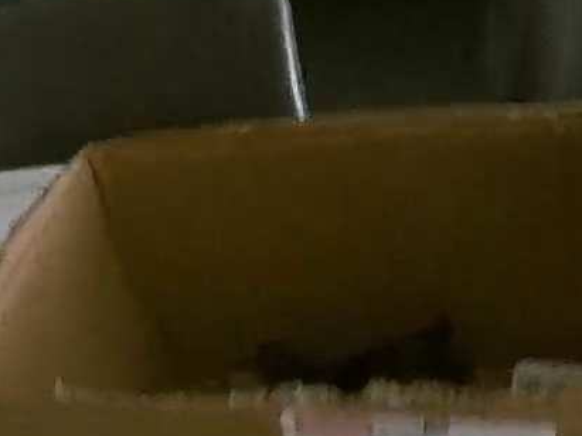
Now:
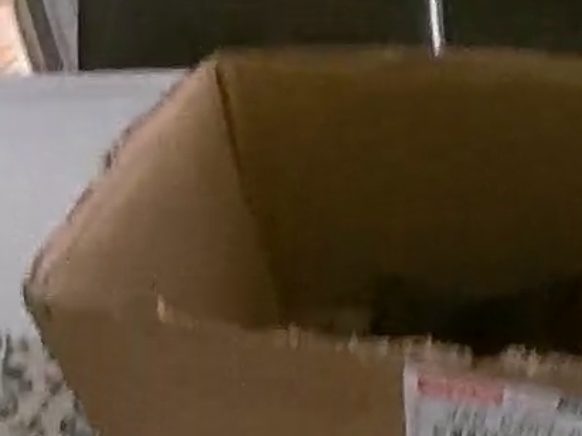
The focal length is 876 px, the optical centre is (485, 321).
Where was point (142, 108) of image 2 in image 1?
[24, 205]
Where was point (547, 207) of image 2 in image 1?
[409, 253]
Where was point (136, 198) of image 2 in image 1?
[27, 291]
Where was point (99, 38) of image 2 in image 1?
out of view
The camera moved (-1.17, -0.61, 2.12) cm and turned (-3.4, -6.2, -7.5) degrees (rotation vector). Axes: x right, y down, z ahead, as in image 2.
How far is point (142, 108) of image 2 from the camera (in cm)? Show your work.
Same point in image 1: (24, 205)
Lens distortion: too large to triangulate
Depth ≈ 63.1 cm
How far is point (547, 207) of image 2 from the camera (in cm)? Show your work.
Same point in image 1: (409, 253)
Lens distortion: small
With the camera's turn undone = (409, 253) rotated by (3.4, 6.2, 7.5) degrees = (517, 198)
Disparity in x = 517 − 547 = -30 px
Pixels from centre = 517 − 485 = 32 px
Depth = (focal length × move right − pixels from centre × move ahead) ÷ disparity = (876 × (-1.17) − 32 × 2.12) ÷ (-30) = (-1024.92 − 67.84) ÷ (-30) = -1092.76 ÷ (-30) = 36.4 cm
